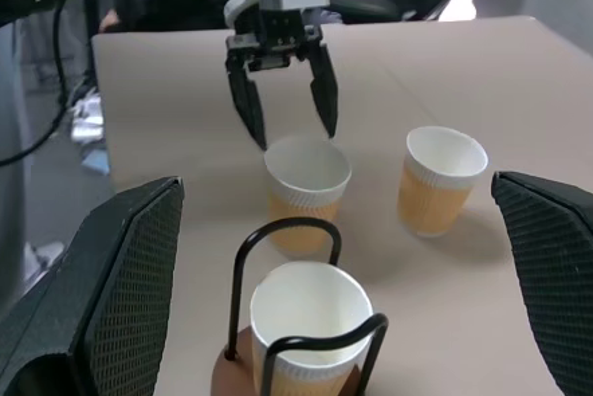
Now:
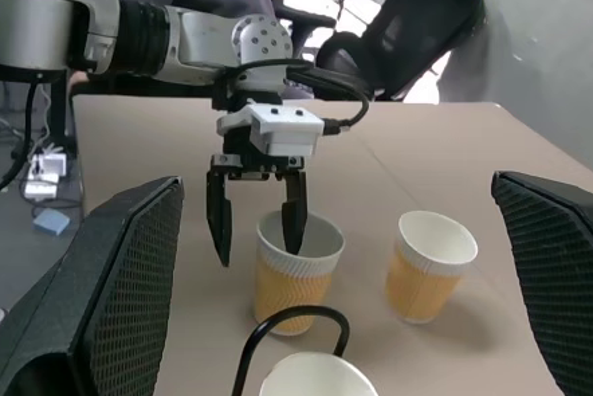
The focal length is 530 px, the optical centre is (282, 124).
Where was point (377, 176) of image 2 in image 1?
[397, 97]
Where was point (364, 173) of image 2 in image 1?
[383, 95]
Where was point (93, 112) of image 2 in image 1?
[112, 50]
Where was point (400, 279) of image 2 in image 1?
[409, 195]
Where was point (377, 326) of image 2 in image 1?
[387, 240]
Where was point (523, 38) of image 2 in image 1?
out of view
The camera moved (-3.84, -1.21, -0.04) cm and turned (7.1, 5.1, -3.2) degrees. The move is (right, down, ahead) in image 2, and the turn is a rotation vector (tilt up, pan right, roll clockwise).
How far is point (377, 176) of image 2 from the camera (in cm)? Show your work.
Match in image 1: (397, 97)
Lens distortion: small
Corrected for the turn = (397, 97) rotated by (-7.1, -5.1, 3.2) degrees = (348, 168)
Disparity in x = 348 - 377 = -29 px
Pixels from centre = 348 - 282 = 66 px
Depth = (focal length * move right - pixels from centre * move ahead) / disparity = (530 * (-3.84) - 66 * (-0.04)) / (-29) = (-2035.2 - (-2.64)) / (-29) = -2032.56 / (-29) = 70.1 cm
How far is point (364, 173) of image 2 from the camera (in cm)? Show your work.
Match in image 1: (383, 95)
Lens distortion: small
Corrected for the turn = (383, 95) rotated by (-7.1, -5.1, 3.2) degrees = (334, 165)
Disparity in x = 334 - 364 = -30 px
Pixels from centre = 334 - 282 = 52 px
Depth = (focal length * move right - pixels from centre * move ahead) / disparity = (530 * (-3.84) - 52 * (-0.04)) / (-30) = (-2035.2 - (-2.08)) / (-30) = -2033.12 / (-30) = 67.8 cm
